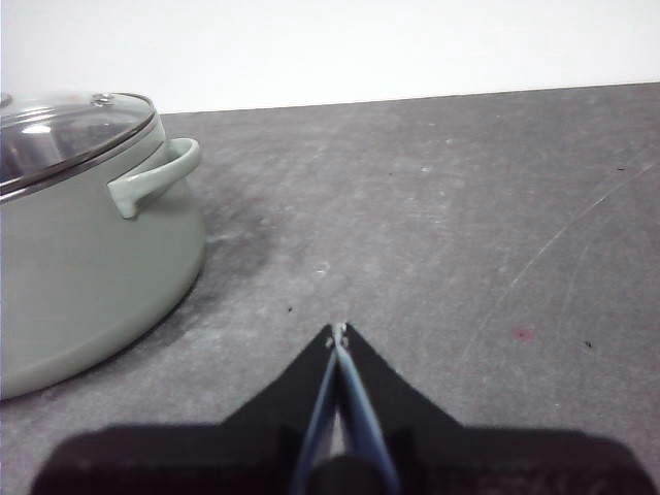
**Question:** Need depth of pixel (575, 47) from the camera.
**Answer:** It's 0.660 meters away.

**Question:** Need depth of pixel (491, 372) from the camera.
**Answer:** It's 0.271 meters away.

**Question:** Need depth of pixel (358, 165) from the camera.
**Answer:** It's 0.562 meters away.

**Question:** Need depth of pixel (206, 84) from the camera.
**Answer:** It's 0.853 meters away.

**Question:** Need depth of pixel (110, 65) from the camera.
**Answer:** It's 0.884 meters away.

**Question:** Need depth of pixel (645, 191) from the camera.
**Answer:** It's 0.414 meters away.

